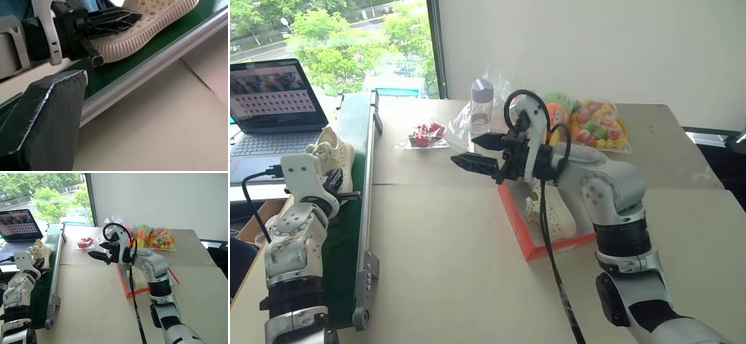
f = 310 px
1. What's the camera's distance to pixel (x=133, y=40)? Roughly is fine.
Roughly 356 mm
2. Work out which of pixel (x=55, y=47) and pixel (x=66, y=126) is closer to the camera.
Pixel (x=66, y=126)
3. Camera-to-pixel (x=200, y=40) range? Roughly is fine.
Roughly 373 mm
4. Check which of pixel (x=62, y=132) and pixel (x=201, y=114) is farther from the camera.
Pixel (x=201, y=114)
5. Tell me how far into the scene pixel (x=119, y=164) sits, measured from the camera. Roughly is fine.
Roughly 340 mm
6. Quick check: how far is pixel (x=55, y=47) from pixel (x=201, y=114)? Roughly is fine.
Roughly 174 mm
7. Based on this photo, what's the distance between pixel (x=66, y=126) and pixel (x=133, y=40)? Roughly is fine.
Roughly 280 mm
